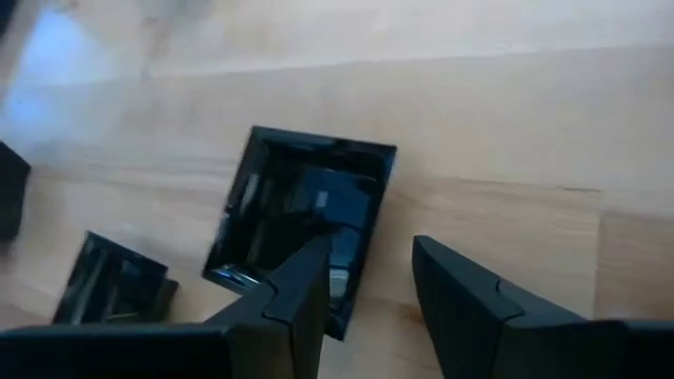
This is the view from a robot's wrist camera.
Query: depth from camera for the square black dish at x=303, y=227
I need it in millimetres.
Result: 128 mm
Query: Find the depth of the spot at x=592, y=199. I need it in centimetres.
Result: 9.8 cm
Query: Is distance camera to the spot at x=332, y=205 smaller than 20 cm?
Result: yes
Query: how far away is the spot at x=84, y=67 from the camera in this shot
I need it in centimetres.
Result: 24.4 cm
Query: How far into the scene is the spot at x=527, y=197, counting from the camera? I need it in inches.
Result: 4.2 in
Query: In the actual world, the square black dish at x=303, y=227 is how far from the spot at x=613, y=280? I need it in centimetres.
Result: 9.6 cm
